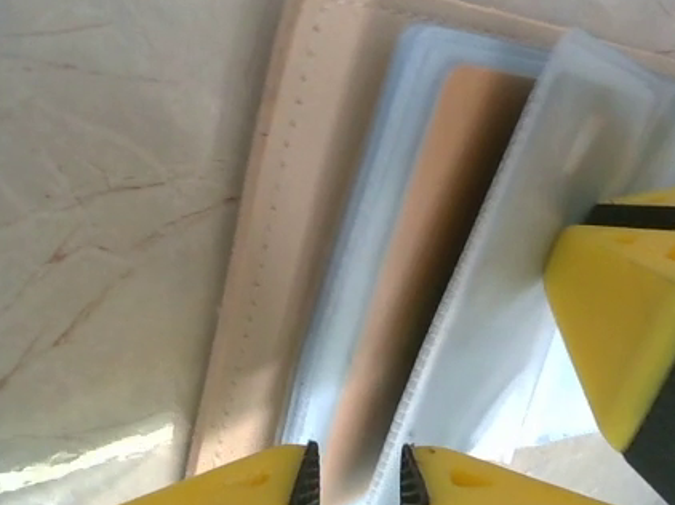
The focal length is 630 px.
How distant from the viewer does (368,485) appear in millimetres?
137

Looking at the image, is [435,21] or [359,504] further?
[359,504]

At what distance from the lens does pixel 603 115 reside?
112 mm

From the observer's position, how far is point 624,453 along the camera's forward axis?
0.345ft

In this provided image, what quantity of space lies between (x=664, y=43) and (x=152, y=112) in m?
0.110

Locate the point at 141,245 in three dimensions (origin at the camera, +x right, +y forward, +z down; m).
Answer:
(-0.025, 0.081, -0.001)

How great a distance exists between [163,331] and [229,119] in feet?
0.104

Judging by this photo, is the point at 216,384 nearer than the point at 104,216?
No

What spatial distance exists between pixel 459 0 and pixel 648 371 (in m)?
0.064

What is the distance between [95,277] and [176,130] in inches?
0.84

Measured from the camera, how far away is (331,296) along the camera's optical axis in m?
0.096

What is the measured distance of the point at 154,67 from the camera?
7.1cm

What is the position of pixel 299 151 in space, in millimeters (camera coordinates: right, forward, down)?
(-5, 83, -13)

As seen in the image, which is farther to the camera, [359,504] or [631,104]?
[359,504]

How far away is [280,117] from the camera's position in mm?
81

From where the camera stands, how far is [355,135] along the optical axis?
3.39 inches

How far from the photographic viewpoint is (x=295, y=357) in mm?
101
